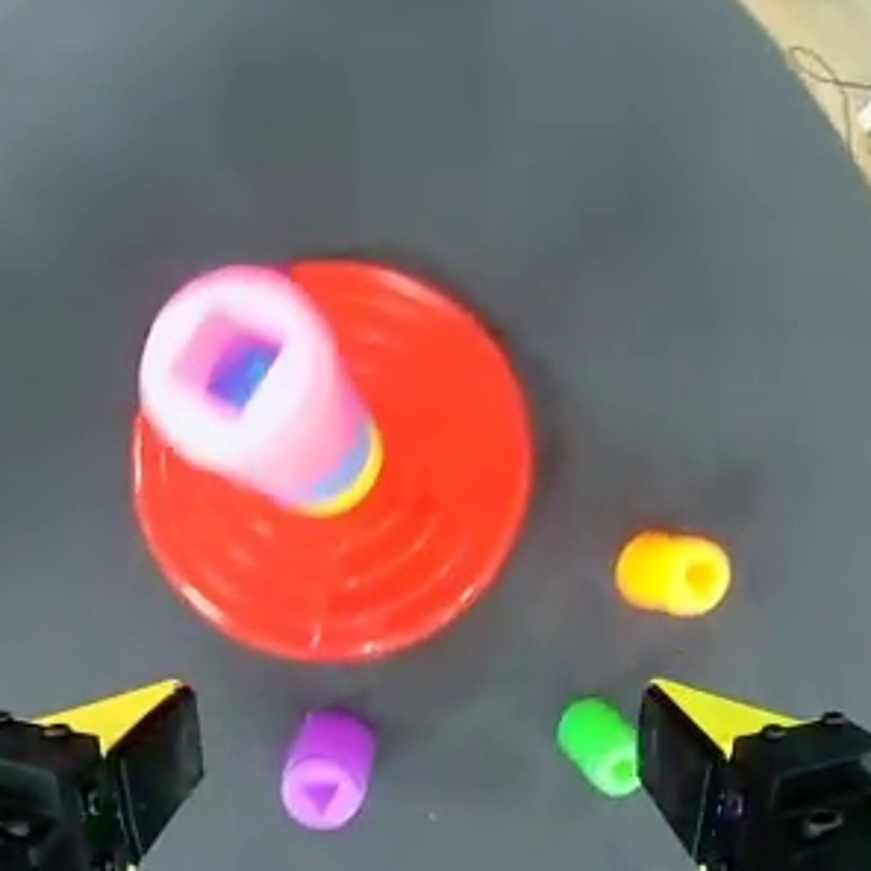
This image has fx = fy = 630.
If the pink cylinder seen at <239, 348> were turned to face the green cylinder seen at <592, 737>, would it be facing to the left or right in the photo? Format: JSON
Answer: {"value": "right"}
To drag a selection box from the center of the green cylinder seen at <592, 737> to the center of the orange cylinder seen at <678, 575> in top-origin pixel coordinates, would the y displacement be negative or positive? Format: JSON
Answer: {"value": "negative"}
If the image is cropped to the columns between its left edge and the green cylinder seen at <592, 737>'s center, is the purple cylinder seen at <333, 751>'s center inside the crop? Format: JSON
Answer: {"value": "yes"}
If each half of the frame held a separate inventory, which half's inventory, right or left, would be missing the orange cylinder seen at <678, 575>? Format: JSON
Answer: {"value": "left"}
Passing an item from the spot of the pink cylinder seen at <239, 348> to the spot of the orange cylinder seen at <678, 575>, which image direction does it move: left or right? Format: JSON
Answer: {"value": "right"}
